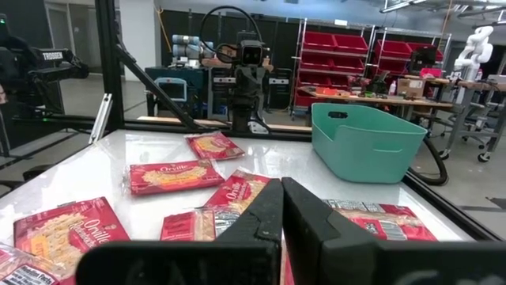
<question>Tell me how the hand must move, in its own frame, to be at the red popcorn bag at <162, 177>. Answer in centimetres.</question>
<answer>17.4 centimetres to the left; 16.0 centimetres down; 30.8 centimetres forward</answer>
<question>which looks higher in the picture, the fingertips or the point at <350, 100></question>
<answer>the point at <350, 100></answer>
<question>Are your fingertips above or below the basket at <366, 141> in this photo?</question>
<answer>below</answer>
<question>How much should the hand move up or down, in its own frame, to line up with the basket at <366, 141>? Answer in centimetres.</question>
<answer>11.2 centimetres down</answer>
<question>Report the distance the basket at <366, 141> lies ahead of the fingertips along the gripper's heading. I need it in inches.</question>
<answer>14.4 inches</answer>
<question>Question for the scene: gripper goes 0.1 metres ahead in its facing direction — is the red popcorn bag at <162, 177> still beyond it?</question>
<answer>yes</answer>
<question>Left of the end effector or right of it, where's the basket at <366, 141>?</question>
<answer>right</answer>
